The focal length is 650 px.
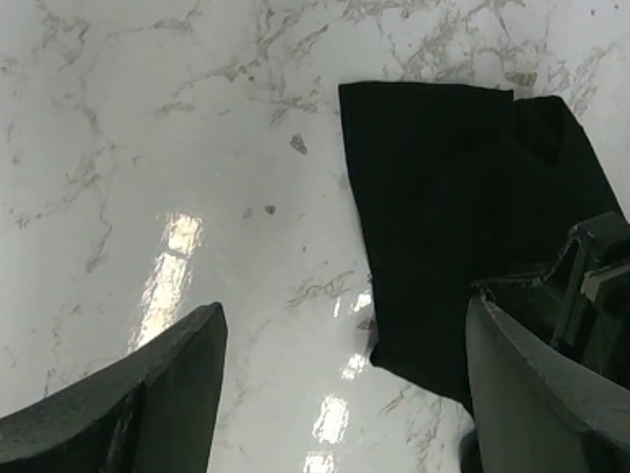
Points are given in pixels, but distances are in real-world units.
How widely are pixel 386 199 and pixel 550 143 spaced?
0.344 ft

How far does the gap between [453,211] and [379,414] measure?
12.1 cm

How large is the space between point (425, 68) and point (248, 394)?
18.9cm

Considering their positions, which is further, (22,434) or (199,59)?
(199,59)

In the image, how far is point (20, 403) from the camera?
0.27 meters

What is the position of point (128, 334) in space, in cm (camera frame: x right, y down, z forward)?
(-8.1, 4.2, 28.4)

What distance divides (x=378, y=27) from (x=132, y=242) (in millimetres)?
156

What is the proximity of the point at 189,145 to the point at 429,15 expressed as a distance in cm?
14.3

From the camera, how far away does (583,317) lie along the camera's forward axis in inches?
9.21

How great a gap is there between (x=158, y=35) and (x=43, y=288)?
113 millimetres

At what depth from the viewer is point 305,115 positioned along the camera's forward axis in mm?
305

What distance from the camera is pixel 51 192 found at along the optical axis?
0.849 ft

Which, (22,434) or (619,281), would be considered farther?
(619,281)

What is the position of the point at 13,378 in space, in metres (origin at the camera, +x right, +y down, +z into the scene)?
(-0.121, 0.057, 0.265)

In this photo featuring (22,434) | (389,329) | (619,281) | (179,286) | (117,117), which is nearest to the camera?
(22,434)

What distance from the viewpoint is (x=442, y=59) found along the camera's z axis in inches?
13.25

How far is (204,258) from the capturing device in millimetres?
294

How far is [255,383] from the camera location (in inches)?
12.53

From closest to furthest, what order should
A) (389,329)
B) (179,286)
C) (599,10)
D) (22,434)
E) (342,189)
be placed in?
(22,434)
(179,286)
(342,189)
(389,329)
(599,10)

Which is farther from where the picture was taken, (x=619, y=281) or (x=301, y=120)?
(x=301, y=120)

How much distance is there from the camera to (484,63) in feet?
1.15

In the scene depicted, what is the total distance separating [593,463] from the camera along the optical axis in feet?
0.23

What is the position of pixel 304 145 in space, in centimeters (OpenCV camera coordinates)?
(-0.5, -4.3, 30.8)
